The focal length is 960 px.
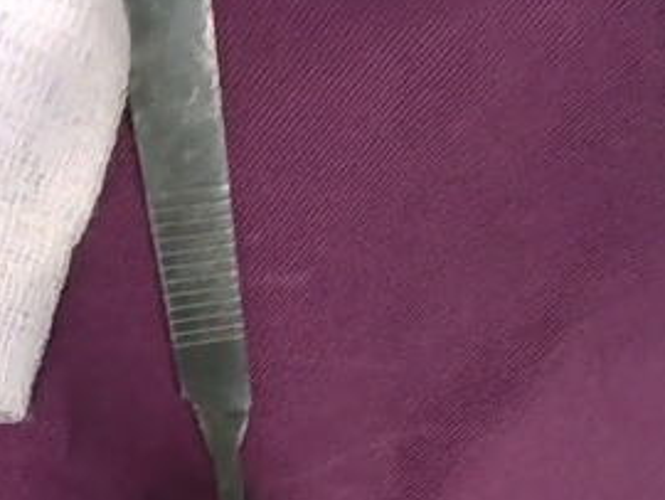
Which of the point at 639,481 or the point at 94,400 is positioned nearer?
the point at 94,400

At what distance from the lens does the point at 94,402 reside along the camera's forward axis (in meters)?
0.128

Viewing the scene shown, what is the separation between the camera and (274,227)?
0.122 m

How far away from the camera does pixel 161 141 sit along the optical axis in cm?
11.3

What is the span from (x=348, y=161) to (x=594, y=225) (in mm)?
37

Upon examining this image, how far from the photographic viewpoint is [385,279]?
13.0 centimetres

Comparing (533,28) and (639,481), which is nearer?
(533,28)

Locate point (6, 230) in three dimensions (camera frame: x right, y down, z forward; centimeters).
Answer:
(-3.8, -0.2, 11.0)

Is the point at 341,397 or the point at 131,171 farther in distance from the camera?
the point at 341,397

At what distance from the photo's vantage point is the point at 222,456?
137 millimetres

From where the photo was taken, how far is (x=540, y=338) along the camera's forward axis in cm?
14.2

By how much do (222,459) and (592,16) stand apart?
0.076 metres

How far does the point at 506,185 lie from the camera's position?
0.420 ft

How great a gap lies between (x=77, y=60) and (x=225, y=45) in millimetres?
17

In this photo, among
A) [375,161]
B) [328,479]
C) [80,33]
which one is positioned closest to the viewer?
[80,33]

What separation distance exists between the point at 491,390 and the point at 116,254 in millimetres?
60

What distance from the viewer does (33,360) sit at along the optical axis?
119 millimetres

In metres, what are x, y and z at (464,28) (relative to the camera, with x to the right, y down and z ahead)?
(0.015, -0.025, 0.117)

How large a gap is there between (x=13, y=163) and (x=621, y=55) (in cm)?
7.4

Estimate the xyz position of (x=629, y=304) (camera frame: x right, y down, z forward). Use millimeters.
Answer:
(43, 8, 143)

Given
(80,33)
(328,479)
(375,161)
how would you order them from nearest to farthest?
1. (80,33)
2. (375,161)
3. (328,479)

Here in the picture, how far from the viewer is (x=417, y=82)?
0.118 metres
